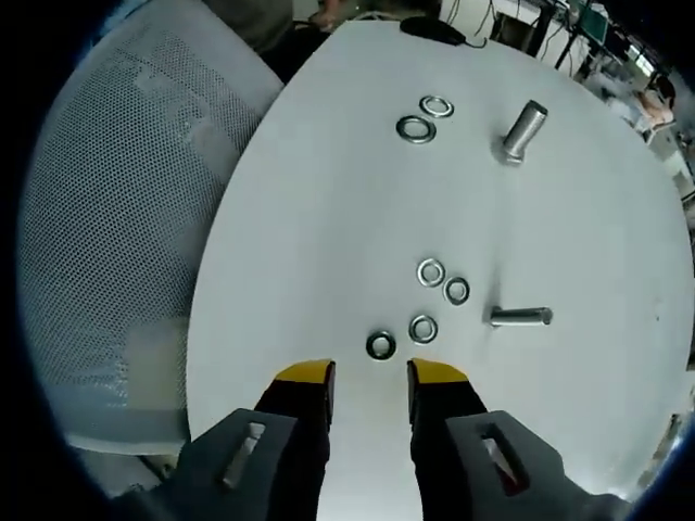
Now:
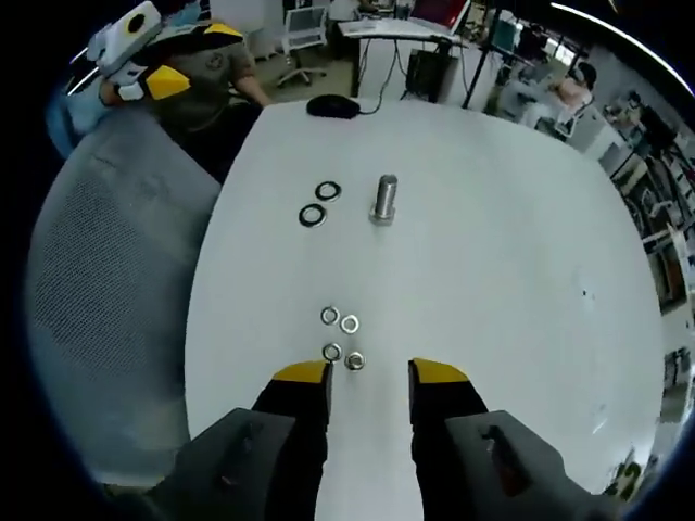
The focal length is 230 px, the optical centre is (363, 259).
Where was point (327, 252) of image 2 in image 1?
[436, 178]
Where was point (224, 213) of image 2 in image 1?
[288, 113]
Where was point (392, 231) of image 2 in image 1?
[518, 175]
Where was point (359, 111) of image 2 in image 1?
[466, 41]
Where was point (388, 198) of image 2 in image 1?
[530, 129]
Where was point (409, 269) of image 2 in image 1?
[536, 230]
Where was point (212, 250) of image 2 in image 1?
[264, 155]
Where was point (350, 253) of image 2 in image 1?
[467, 187]
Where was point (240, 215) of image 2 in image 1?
[311, 116]
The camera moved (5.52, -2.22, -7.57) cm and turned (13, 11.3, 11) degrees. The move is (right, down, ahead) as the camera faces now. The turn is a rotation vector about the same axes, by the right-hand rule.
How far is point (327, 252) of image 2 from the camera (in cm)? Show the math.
In image 1: (436, 178)
Lens distortion: too large to triangulate
Estimated depth ≈ 26.2 cm
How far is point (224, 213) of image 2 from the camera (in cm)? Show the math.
In image 1: (288, 113)
Lens distortion: too large to triangulate
Estimated depth ≈ 28.4 cm
